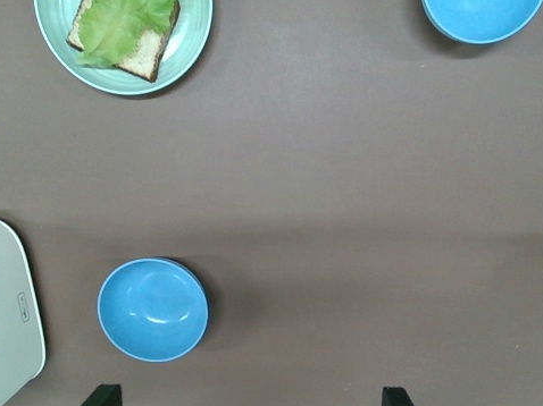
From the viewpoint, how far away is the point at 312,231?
564 millimetres

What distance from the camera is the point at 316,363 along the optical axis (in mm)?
593

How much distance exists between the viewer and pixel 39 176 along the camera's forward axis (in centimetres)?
56.2

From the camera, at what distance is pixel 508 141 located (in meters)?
0.539

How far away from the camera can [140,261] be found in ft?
1.735

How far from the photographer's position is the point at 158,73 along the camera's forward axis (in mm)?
529

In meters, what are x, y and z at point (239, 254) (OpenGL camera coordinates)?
(-0.042, -0.068, -0.572)

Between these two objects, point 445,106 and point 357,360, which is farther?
point 357,360

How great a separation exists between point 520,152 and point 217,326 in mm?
448

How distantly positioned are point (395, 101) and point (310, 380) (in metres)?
0.387

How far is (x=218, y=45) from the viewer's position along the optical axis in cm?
53.1

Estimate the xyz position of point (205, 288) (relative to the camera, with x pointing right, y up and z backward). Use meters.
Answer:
(-0.088, -0.114, -0.580)

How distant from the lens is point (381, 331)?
0.583m

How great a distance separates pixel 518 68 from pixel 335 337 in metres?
0.406

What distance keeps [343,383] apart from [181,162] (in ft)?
1.221

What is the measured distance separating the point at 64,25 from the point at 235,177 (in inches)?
10.26

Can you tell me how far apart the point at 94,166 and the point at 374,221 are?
0.359 m

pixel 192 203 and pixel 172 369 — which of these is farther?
pixel 172 369

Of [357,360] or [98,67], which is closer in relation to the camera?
[98,67]

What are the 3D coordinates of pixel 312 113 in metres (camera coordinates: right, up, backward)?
(0.050, 0.107, -0.541)

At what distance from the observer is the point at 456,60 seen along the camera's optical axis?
0.526 meters
